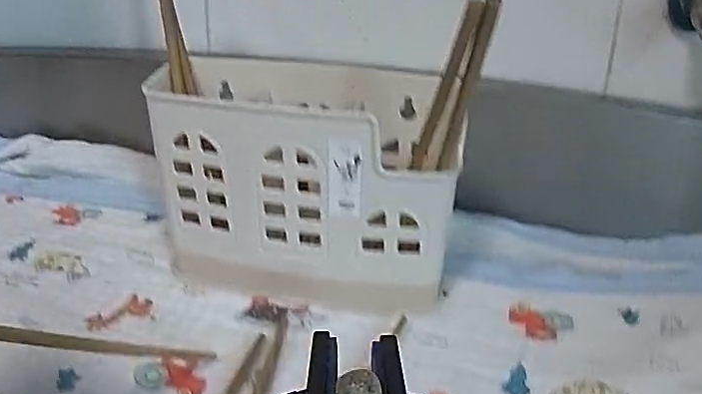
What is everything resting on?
A white cloth with colourful prints
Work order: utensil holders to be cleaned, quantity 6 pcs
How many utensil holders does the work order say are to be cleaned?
The work order says 6 pcs are to be cleaned.
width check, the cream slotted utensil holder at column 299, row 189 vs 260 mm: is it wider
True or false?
False.
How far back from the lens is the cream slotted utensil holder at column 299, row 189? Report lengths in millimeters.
366 mm.
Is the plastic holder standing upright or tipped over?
The holder is standing upright.
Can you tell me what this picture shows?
A cream plastic holder with window-like cutouts stands on a patterned cloth with some wooden sticks in it and more lying in front, while the dark tips of a gripper show at the bottom edge.
